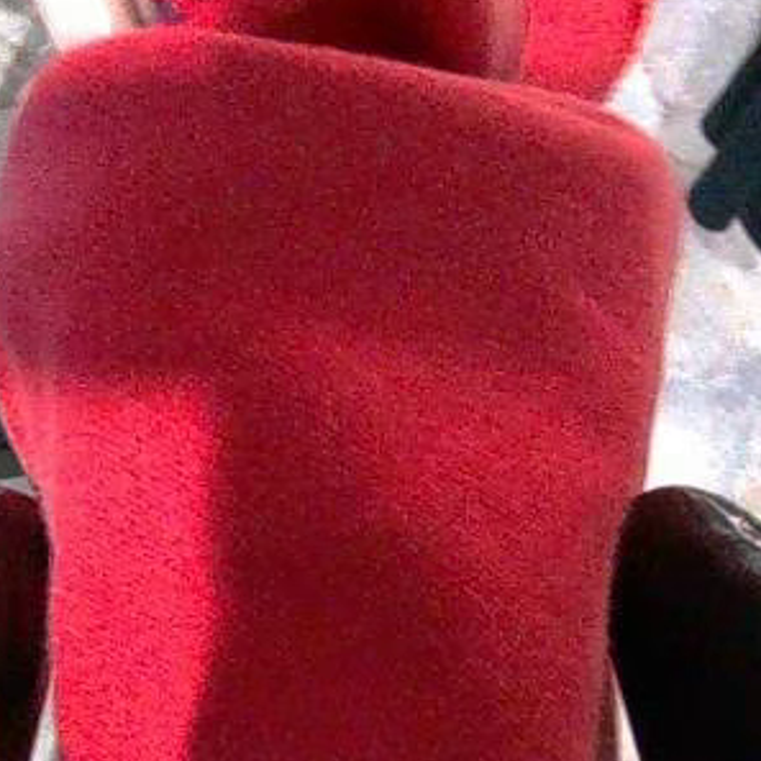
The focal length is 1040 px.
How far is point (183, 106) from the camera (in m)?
0.079
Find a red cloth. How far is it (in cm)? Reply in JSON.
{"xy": [334, 447], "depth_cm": 7.5}
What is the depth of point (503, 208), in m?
0.079
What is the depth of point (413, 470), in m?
0.075
